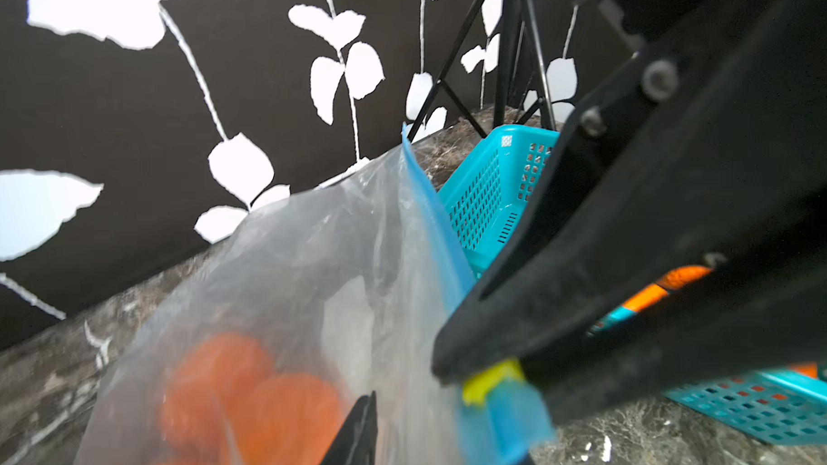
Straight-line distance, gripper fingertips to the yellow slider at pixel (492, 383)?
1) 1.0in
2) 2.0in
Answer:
2)
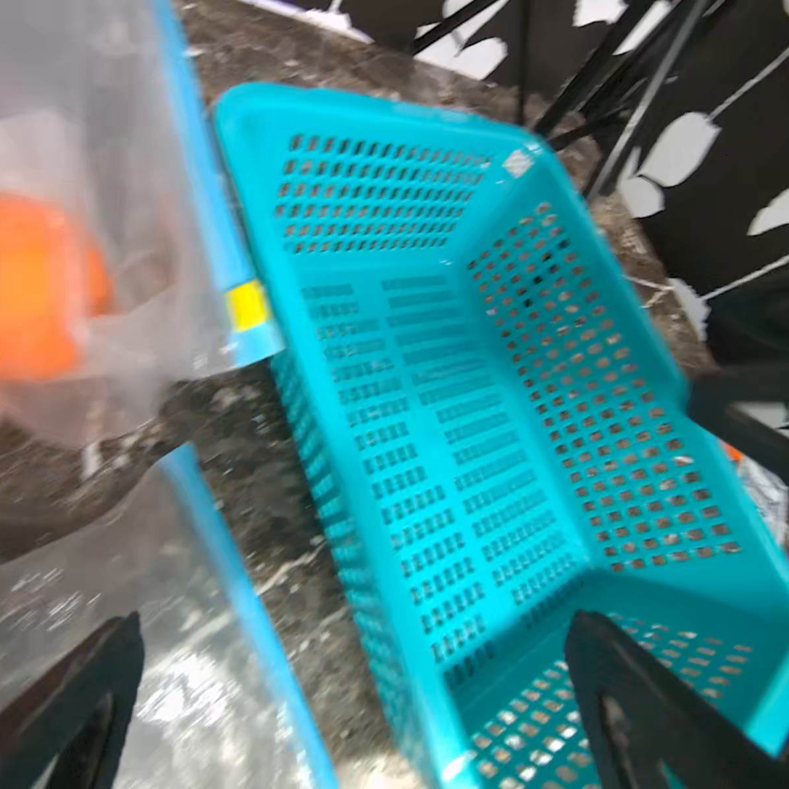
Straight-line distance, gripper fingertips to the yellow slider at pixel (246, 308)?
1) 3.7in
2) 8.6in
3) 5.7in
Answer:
1)
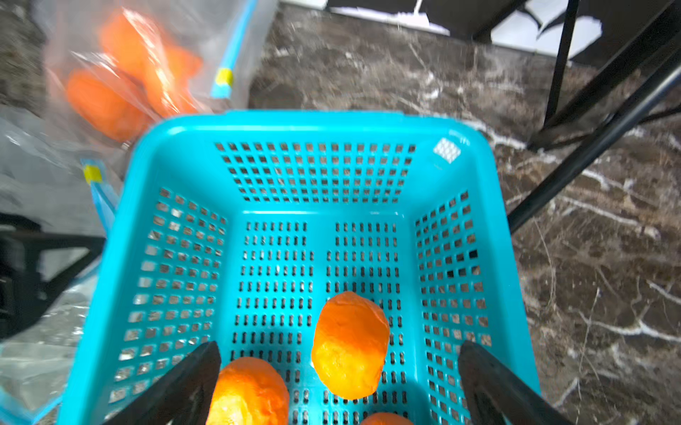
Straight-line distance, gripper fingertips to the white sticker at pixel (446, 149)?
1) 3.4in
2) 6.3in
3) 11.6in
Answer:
2)
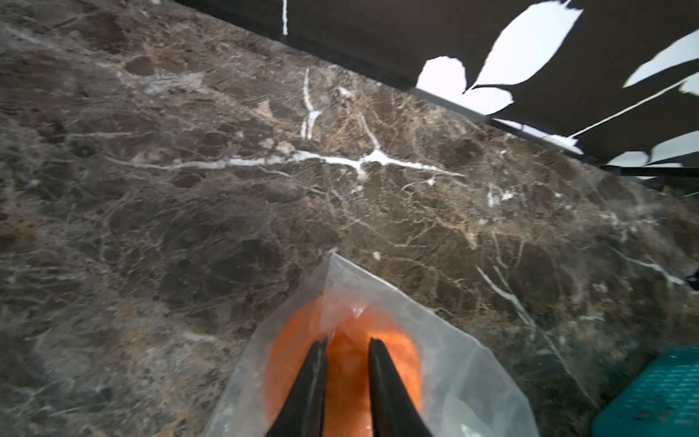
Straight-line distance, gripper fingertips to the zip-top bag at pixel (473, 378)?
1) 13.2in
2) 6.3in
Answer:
2)
